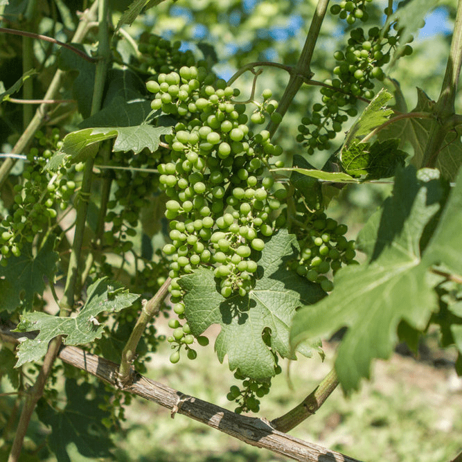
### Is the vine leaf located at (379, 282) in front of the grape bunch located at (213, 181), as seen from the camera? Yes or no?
Yes

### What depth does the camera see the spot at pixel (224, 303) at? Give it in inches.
22.3 inches

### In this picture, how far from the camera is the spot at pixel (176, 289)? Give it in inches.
22.4 inches

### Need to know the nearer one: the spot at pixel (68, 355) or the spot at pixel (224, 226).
The spot at pixel (224, 226)

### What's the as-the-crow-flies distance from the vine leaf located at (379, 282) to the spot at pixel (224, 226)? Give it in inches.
5.5 inches

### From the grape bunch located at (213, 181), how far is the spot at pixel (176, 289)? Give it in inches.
3.1 inches

